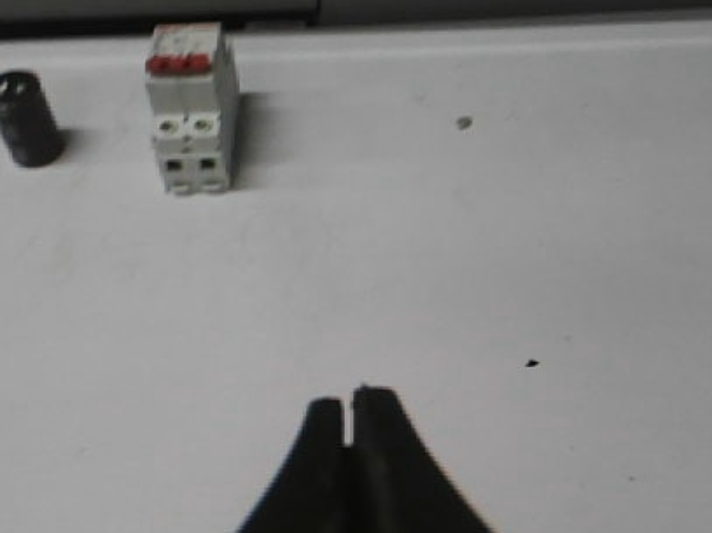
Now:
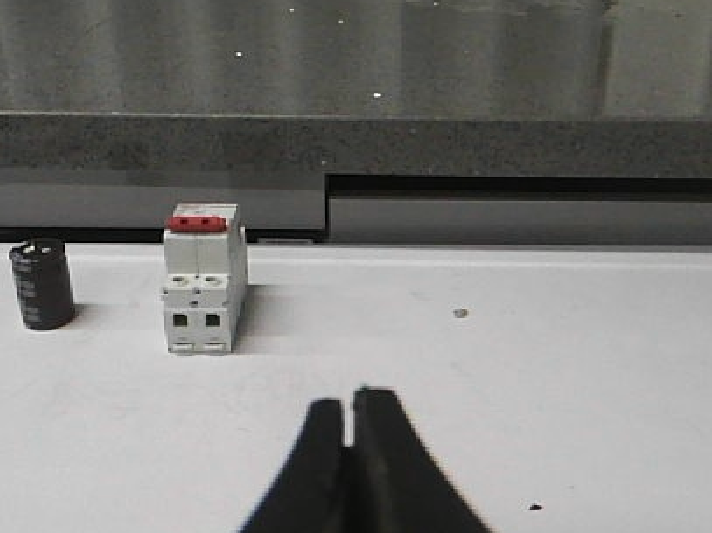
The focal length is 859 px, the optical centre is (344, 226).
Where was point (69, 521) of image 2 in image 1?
[96, 400]
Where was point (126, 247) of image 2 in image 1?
[103, 44]
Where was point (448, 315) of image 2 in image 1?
[452, 126]
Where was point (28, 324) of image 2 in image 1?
[18, 162]
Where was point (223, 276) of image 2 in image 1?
[213, 119]
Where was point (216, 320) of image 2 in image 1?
[210, 163]
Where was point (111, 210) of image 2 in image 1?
[80, 2]
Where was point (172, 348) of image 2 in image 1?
[169, 190]
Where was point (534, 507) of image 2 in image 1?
[530, 363]
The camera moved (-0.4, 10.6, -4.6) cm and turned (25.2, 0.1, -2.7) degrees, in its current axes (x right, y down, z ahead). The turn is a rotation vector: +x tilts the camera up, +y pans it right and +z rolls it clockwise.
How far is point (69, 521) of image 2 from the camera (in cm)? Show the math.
Match in image 1: (96, 400)
Lens distortion: small
Without the rotation = (96, 400) rotated by (-25.2, -0.1, 2.7) degrees = (20, 849)
Shift in y = 849 − 521 = 328 px
Pixels from centre = 849 − 226 = 623 px
Depth = (focal length × move down − pixels from centre × move ahead) / shift = (859 × 10.6 − 623 × (-4.6)) / 328 = (9105.4 − (-2865.8)) / 328 = 11971.2 / 328 = 36.5 cm
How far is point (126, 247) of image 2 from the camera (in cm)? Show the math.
Match in image 1: (103, 44)
Lens distortion: small
Without the rotation = (103, 44) rotated by (-25.2, -0.1, 2.7) degrees = (101, 417)
Shift in y = 417 − 247 = 170 px
Pixels from centre = 417 − 226 = 191 px
Depth = (focal length × move down − pixels from centre × move ahead) / shift = (859 × 10.6 − 191 × (-4.6)) / 170 = (9105.4 − (-878.6)) / 170 = 9984 / 170 = 58.7 cm
